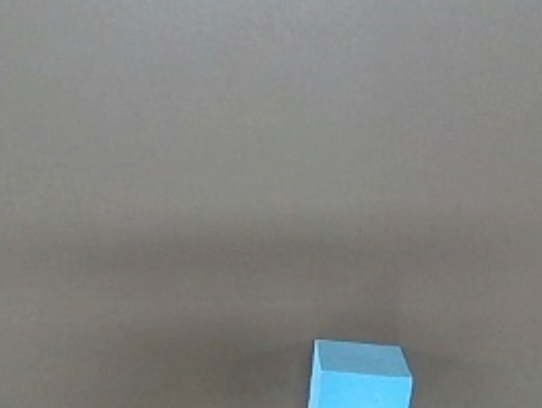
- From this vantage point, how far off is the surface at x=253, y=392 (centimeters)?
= 58.2
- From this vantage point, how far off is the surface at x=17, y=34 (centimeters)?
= 52.6
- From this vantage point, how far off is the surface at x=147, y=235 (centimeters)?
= 55.6
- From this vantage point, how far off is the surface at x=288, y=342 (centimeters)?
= 57.3
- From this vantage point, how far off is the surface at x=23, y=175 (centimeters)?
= 54.7
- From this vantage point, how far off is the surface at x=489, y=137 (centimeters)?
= 54.0
